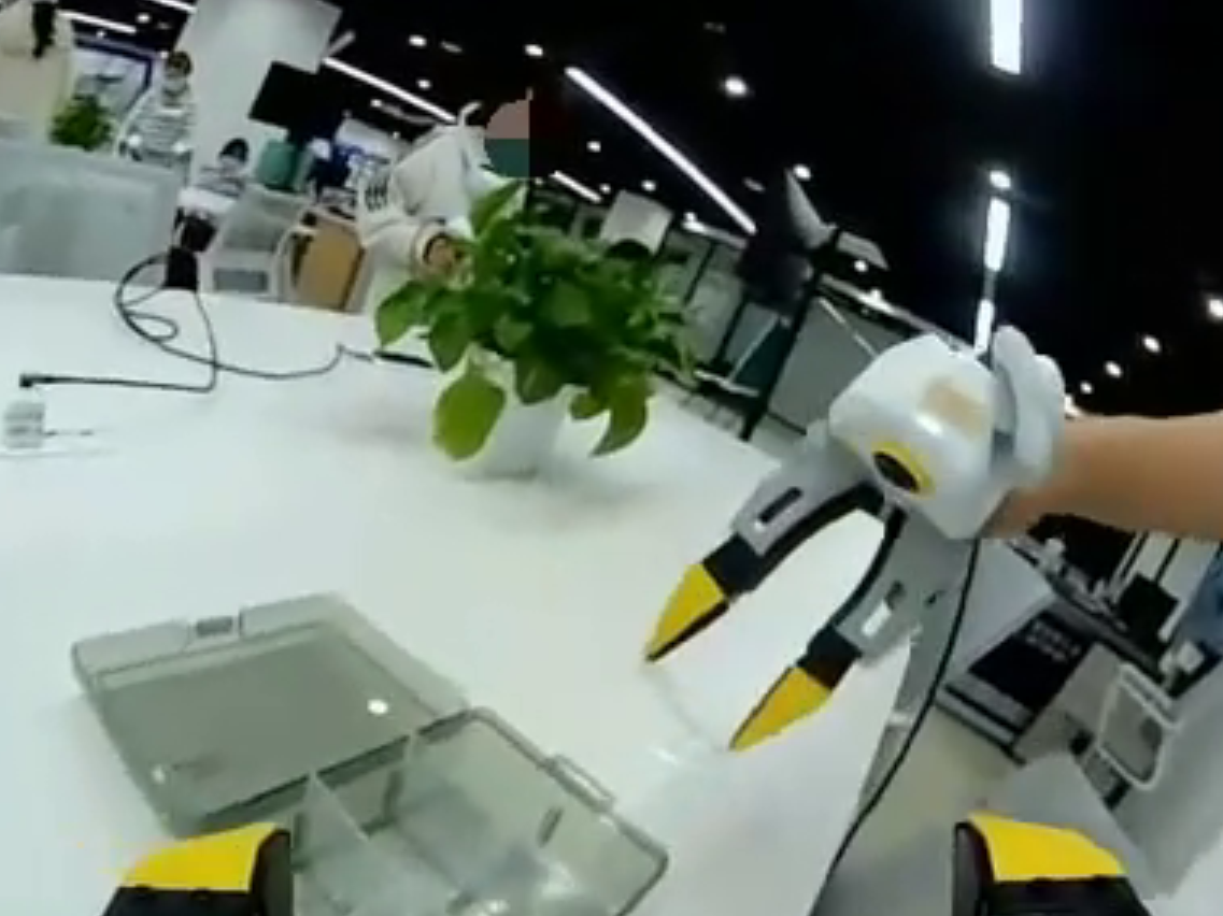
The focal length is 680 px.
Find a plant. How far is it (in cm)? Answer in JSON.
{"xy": [540, 314], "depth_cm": 67.3}
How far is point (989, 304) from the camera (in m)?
4.685
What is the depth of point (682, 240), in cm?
522.3
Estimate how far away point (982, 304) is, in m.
4.728
